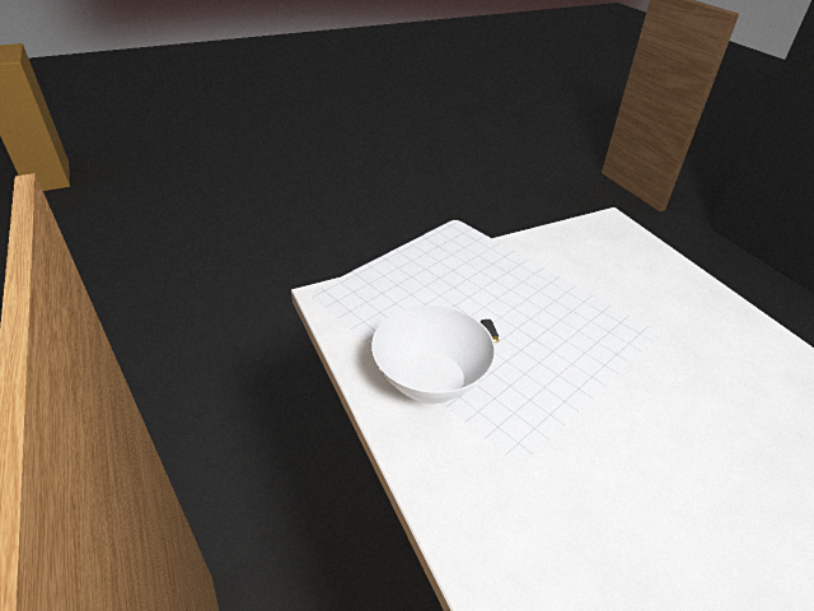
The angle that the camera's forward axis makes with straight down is 49°.
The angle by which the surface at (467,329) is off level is 65°.
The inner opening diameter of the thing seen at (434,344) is 6 in.
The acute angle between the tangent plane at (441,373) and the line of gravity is 90°.
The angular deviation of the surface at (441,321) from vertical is 26°.
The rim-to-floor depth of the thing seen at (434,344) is 2 in.
